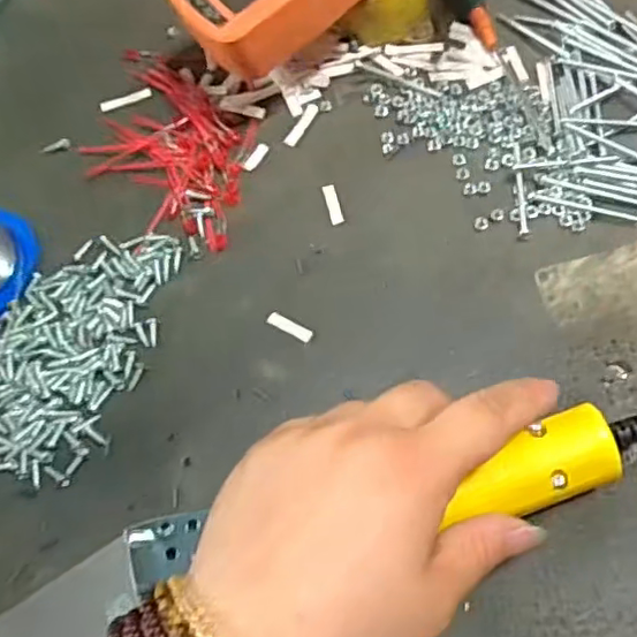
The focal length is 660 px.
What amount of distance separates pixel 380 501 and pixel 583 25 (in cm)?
30.6

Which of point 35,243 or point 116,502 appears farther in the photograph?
point 35,243

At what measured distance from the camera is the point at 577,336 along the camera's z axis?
294 mm

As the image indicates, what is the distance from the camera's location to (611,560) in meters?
0.26

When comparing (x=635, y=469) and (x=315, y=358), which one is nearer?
(x=635, y=469)

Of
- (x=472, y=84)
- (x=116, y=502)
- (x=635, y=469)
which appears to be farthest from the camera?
(x=472, y=84)

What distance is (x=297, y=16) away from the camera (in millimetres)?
339

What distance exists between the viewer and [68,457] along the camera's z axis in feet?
1.08

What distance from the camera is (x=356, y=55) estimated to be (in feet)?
1.27

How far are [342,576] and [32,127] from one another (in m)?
0.37

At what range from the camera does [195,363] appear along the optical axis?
0.34 metres

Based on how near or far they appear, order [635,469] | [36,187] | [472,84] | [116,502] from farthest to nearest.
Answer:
[36,187], [472,84], [116,502], [635,469]

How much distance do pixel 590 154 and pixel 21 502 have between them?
0.32 metres

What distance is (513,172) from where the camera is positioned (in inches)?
13.27

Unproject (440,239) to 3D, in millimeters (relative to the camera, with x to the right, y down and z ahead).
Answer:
(65, -41, 337)

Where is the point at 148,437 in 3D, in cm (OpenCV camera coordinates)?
(-7.5, 5.5, 32.9)

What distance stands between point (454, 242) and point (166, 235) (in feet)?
0.49

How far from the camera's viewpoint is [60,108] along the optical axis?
18.20 inches

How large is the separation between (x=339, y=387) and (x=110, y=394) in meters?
0.11

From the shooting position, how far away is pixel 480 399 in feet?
0.75

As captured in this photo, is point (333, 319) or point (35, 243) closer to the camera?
point (333, 319)

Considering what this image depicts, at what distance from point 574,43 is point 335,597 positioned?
32.2cm

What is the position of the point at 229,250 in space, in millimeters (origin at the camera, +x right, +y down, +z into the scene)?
(-42, -35, 362)
